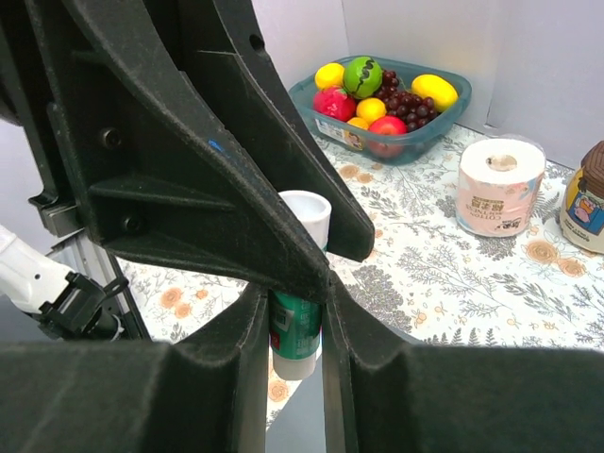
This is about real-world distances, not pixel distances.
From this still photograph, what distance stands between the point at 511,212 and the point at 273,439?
0.43m

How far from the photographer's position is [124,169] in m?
0.12

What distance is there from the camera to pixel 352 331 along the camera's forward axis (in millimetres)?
88

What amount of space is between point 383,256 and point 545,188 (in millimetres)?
292

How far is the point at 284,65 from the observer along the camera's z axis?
2.837 ft

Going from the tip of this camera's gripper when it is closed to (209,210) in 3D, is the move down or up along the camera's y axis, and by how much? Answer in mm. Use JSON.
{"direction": "up", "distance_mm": 25}

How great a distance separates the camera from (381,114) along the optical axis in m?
0.76

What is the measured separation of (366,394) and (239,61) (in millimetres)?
107

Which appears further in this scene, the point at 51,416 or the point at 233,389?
the point at 233,389

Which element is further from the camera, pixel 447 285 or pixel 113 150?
pixel 447 285

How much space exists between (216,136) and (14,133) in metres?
0.73

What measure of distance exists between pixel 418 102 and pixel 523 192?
29.7 centimetres

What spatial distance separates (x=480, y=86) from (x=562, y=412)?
798mm

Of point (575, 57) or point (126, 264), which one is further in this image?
point (126, 264)

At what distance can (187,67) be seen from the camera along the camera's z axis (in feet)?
0.43

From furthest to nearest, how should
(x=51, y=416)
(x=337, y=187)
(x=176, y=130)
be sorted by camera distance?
1. (x=337, y=187)
2. (x=176, y=130)
3. (x=51, y=416)

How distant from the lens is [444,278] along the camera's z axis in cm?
53.0

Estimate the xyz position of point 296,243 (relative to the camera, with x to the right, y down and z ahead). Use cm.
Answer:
(-0.2, 0.3, 10.1)

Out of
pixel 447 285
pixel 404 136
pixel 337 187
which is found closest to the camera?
pixel 337 187

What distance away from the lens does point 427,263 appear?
554mm

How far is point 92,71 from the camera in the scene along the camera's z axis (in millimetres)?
101

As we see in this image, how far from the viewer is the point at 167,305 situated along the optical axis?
2.004 feet

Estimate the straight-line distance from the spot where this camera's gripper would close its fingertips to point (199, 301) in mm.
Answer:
492

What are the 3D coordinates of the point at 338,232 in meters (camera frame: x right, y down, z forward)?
(0.012, 0.001, 0.126)

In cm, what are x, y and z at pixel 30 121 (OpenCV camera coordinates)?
(-8.1, -3.3, 11.0)

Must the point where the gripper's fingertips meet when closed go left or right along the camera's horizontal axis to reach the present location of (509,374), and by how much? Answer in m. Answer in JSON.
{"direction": "right", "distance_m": 0.020}

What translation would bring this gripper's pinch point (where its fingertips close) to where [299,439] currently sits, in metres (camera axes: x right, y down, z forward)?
(-0.002, 0.225, 0.282)
